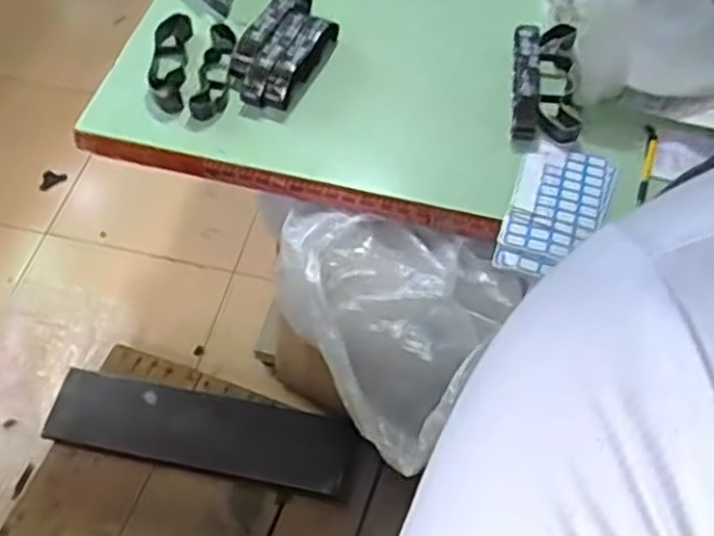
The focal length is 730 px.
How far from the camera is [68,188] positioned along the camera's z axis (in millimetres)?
1942

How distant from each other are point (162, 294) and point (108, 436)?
1.595 ft

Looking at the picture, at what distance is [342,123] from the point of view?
1.39 m

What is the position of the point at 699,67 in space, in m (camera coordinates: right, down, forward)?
(0.521, -0.306, 1.109)

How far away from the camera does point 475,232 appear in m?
1.01

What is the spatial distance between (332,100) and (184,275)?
2.410 ft

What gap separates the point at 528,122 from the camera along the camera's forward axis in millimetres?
1030

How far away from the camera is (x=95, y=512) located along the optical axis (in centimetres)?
137.1

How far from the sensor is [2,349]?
1.67m

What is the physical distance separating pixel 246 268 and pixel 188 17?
792mm

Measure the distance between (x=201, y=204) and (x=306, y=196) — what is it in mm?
883

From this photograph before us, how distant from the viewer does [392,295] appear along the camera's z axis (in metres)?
1.00

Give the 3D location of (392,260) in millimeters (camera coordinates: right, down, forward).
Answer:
(49, -10, 1020)

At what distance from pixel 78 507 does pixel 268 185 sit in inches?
30.47

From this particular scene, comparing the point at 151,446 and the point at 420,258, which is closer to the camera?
the point at 420,258

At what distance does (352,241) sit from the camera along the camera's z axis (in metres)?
1.01

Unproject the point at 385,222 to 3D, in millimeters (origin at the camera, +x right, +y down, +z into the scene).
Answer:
(40, -64, 1016)

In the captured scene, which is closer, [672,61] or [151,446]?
[672,61]

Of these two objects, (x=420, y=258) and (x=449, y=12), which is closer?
(x=420, y=258)

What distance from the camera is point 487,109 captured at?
142.3 centimetres

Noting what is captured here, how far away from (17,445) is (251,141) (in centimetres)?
93.8

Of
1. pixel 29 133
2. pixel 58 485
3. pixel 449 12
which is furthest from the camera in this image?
pixel 29 133

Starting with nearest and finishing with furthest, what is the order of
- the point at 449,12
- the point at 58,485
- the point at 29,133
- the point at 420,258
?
the point at 420,258 → the point at 449,12 → the point at 58,485 → the point at 29,133
